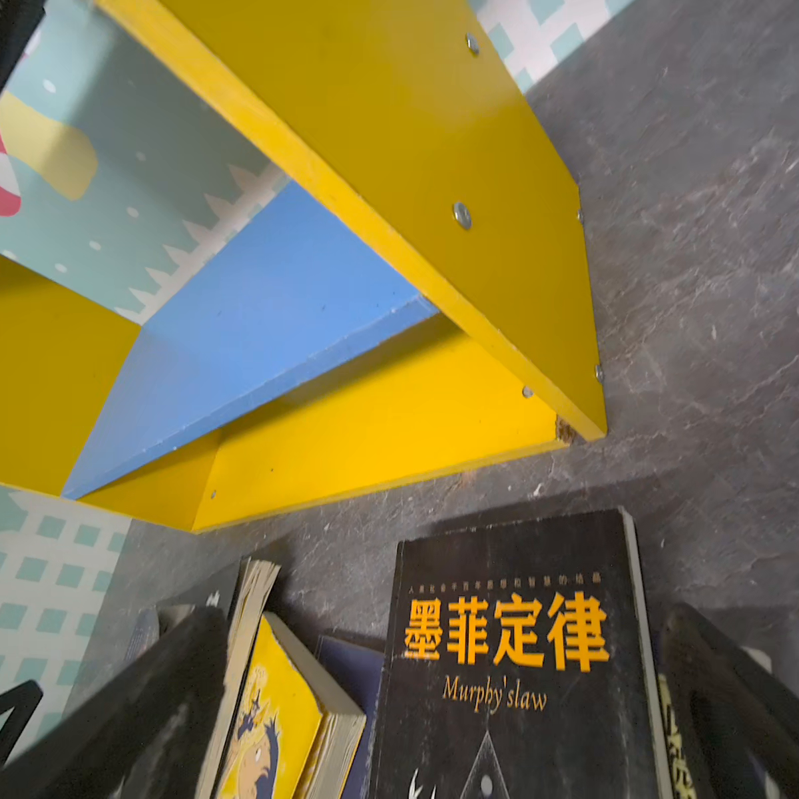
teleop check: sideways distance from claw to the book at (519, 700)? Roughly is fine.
0.03 metres to the right

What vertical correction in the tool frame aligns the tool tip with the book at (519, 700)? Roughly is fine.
0.12 metres down

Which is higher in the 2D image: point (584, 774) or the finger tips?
the finger tips

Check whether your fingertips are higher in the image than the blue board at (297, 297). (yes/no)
no

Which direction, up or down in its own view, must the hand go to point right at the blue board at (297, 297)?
up

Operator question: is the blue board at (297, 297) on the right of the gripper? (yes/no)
no

